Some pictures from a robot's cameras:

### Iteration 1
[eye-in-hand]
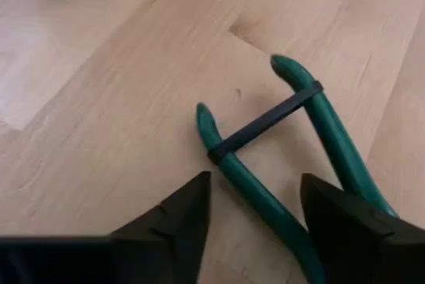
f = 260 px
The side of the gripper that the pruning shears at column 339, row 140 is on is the right.

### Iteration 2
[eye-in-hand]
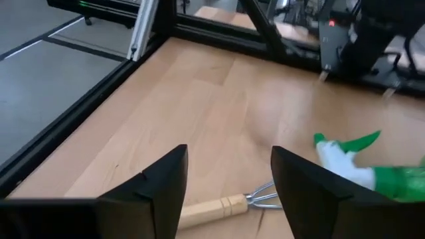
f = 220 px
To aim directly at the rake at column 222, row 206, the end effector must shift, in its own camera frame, down.

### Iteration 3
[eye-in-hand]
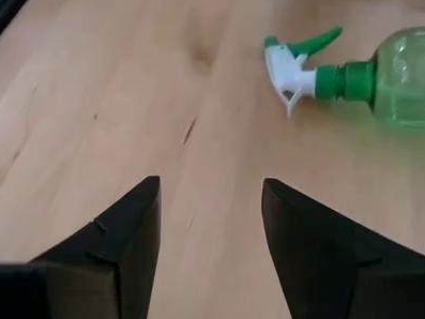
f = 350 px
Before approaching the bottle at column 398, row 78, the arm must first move sixteen centimetres to the right and zero centimetres up.
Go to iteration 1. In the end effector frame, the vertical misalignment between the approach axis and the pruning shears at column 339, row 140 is two centimetres up.
